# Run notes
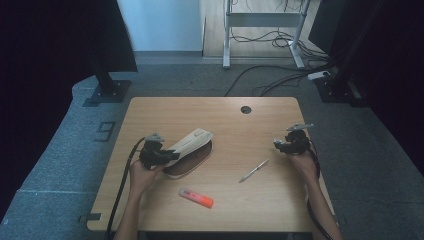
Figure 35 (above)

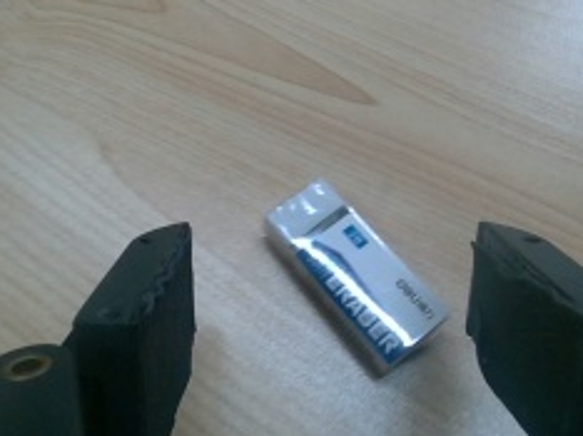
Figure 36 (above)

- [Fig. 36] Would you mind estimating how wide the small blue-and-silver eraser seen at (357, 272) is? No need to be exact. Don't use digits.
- Two centimetres.
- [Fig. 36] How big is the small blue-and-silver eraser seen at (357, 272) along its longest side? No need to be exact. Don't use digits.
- Four centimetres.
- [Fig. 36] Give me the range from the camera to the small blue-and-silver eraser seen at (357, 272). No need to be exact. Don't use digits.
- Twelve centimetres.
